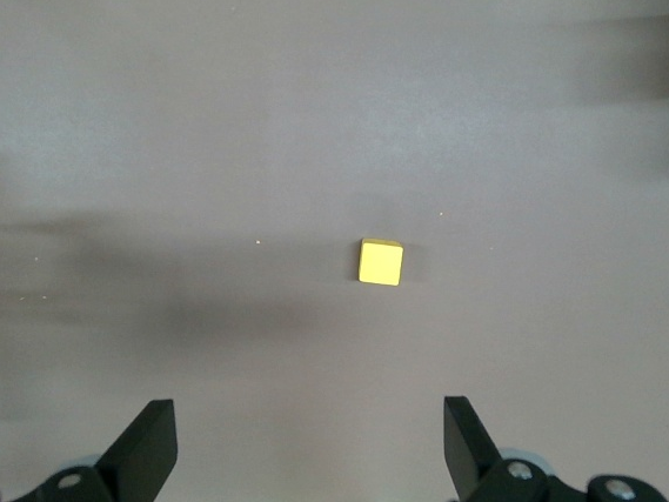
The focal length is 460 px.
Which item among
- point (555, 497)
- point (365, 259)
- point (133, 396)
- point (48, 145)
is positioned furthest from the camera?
point (133, 396)

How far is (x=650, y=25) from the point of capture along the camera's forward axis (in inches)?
21.48

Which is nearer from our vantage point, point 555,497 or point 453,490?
point 555,497

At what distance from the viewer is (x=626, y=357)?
62.2cm

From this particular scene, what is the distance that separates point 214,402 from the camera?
0.663m

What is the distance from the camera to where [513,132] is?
57.7cm

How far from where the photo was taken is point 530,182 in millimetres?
587

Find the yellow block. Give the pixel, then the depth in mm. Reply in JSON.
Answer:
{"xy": [379, 262], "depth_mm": 569}

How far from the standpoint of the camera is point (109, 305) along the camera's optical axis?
0.644 metres

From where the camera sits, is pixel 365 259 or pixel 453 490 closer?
pixel 365 259

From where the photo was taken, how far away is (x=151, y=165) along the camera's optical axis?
0.606m

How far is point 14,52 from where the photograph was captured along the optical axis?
23.14 inches

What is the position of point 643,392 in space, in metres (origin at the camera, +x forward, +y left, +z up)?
(0.630, -0.433, -0.198)

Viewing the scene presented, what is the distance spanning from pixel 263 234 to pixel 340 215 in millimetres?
106

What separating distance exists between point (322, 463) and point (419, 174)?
44.0cm

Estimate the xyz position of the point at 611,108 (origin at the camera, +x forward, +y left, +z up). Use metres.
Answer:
(0.566, -0.353, 0.181)

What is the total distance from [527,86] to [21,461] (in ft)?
2.952

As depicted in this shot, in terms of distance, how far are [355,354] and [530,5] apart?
1.660ft
